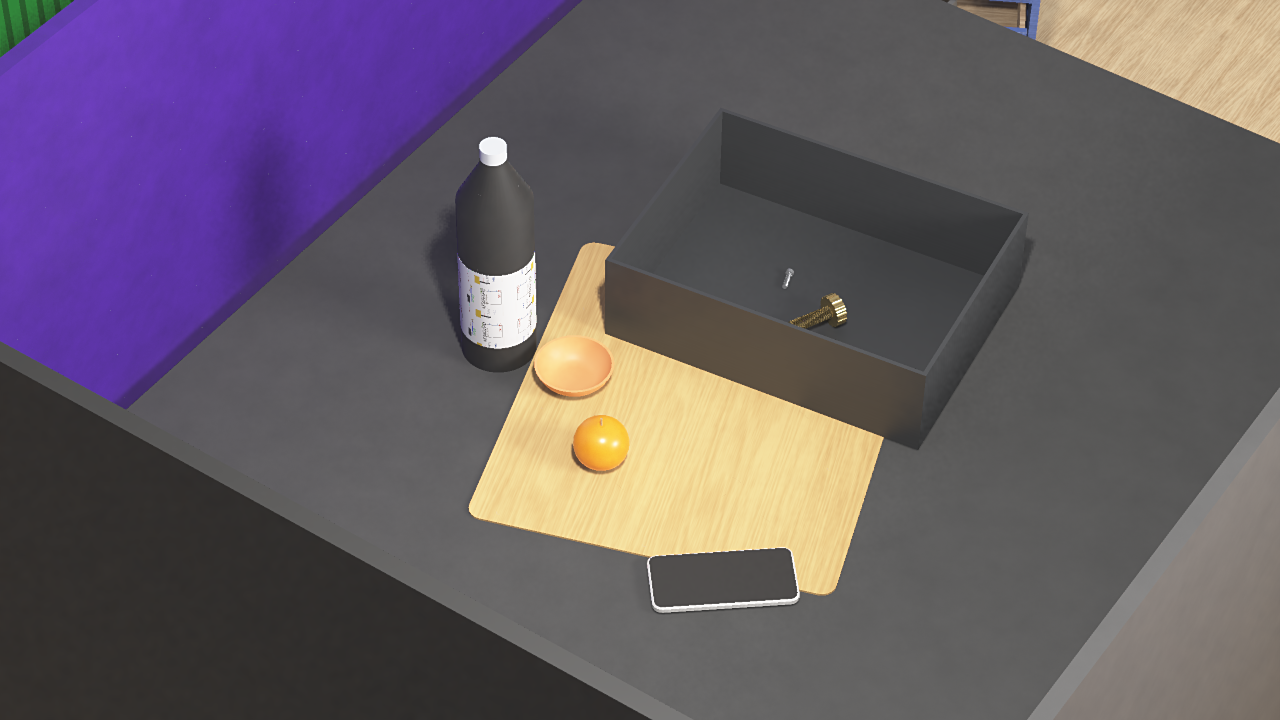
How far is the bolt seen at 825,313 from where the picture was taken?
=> 3.68m
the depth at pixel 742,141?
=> 3.80m
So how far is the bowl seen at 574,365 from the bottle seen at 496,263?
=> 0.19m
